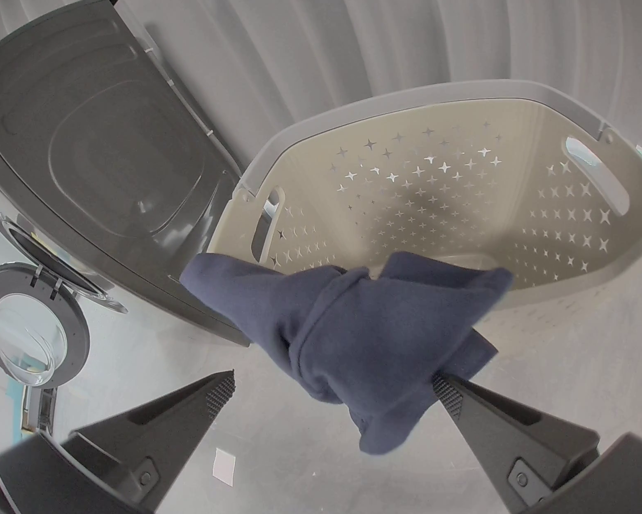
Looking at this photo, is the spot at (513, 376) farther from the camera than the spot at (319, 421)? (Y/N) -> N
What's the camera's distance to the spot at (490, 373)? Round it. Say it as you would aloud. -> Twenty-eight centimetres
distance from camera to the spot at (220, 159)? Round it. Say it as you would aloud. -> Forty-eight centimetres
